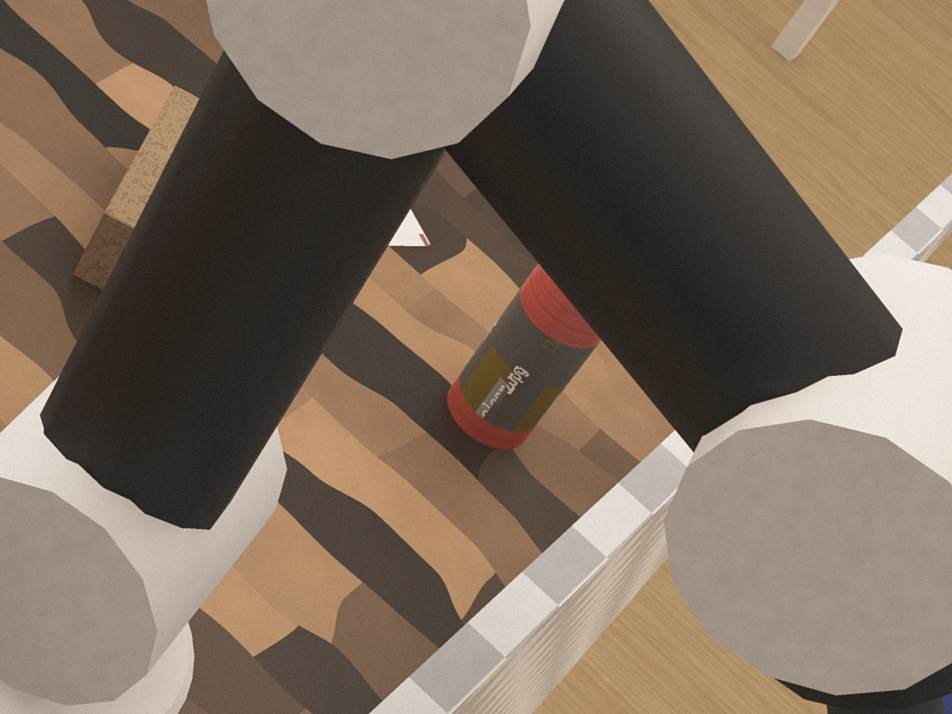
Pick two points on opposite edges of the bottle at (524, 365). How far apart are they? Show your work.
Actual span ~ 5.0 cm
Opposite edges: (486, 336), (561, 392)
Span in the image = sqrt((561 - 486)**2 + (392 - 336)**2) = 94 px
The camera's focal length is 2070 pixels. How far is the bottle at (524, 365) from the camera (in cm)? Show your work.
Distance from the camera = focal length * actual span / span in the image = 2070 * 5.0 / 94 = 110.1 cm
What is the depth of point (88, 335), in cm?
74.2
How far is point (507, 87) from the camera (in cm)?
59.1
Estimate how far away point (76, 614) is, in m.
0.763
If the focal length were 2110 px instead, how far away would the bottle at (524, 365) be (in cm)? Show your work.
Distance from the camera = focal length * actual span / span in the image = 2110 * 5.0 / 94 = 112.2 cm
